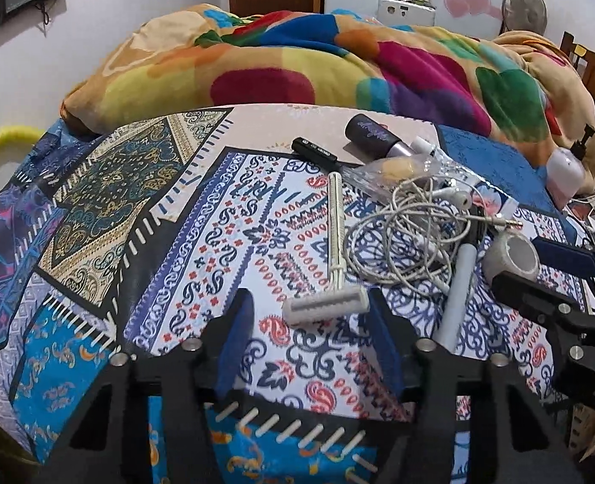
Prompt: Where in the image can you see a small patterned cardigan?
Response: not in the image

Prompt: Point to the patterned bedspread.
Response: (x=97, y=193)

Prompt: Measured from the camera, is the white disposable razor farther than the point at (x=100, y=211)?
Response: no

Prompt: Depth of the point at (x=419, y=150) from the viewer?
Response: 18.7 centimetres

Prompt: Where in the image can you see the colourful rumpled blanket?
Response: (x=309, y=66)

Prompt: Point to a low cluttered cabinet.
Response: not in the image

